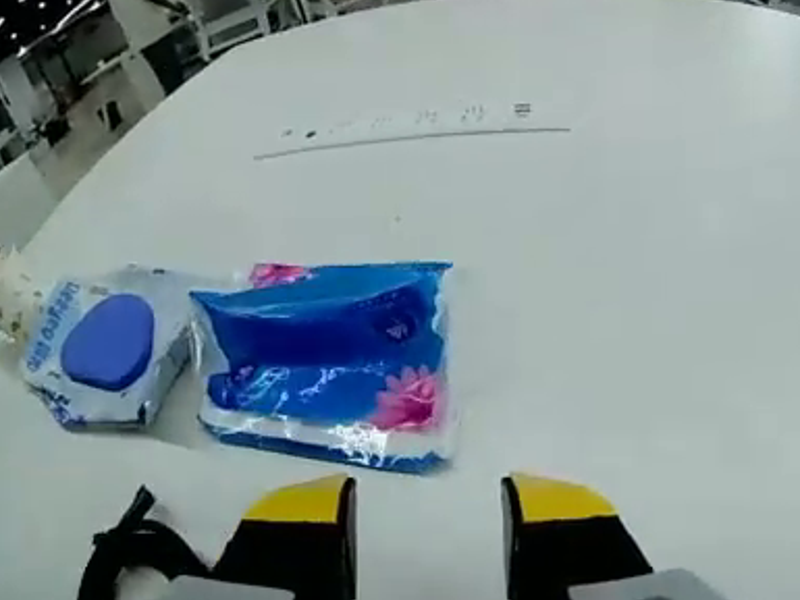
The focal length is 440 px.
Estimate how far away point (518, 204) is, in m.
0.259
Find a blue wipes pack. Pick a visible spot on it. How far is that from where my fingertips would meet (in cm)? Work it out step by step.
Where the fingertips would meet: pixel (463, 473), depth ≈ 12.8 cm
Blue wipes pack: pixel (325, 358), depth ≈ 19.5 cm
Ahead = object depth - fingertip depth = 19.5 - 12.8 = 6.7 cm
Right of the fingertips ≈ -5.7 cm
Down from the fingertips ≈ -2.6 cm
Straight-line distance = √(ahead² + right² + down²) = √(6.7² + (-5.7)² + (-2.6)²) = 9.2 cm
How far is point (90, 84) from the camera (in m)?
3.414
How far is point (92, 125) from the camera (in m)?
3.588
